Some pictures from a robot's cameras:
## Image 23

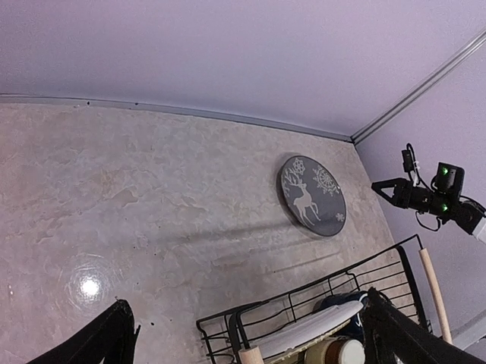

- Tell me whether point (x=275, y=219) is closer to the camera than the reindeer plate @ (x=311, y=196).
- Yes
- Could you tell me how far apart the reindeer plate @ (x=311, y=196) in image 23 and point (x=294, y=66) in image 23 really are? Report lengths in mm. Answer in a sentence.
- Measured point to point, the reindeer plate @ (x=311, y=196) in image 23 and point (x=294, y=66) in image 23 are 310mm apart.
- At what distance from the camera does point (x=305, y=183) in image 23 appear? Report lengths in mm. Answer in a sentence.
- Point (x=305, y=183) in image 23 lies at roughly 648mm from the camera.
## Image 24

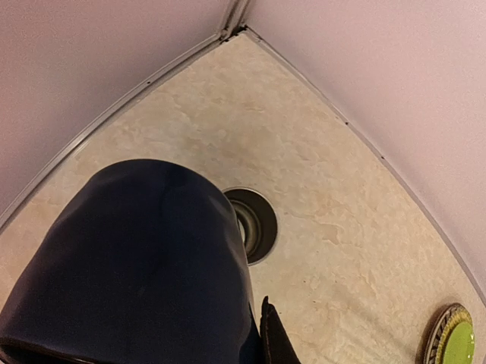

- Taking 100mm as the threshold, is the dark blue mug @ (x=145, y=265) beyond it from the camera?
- No
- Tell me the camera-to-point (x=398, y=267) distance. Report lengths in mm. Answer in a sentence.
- The distance between the lens and point (x=398, y=267) is 408mm.
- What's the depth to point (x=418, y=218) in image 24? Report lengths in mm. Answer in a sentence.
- Point (x=418, y=218) in image 24 sits 461mm from the camera.
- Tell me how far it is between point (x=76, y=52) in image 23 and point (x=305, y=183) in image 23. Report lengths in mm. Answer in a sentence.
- The distance separating point (x=76, y=52) in image 23 and point (x=305, y=183) in image 23 is roughly 573mm.
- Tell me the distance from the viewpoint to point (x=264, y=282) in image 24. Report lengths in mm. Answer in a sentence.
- The depth of point (x=264, y=282) in image 24 is 327mm.
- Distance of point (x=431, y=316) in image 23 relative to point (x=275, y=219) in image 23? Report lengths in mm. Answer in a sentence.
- Measured in 3D, the distance from point (x=275, y=219) in image 23 to point (x=431, y=316) in image 23 is 694mm.
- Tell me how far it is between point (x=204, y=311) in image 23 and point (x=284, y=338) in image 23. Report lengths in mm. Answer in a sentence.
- The 3D distance between point (x=204, y=311) in image 23 and point (x=284, y=338) in image 23 comes to 166mm.
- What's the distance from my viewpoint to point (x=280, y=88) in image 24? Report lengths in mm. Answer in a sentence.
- Relative to the camera, point (x=280, y=88) in image 24 sits at a depth of 430mm.
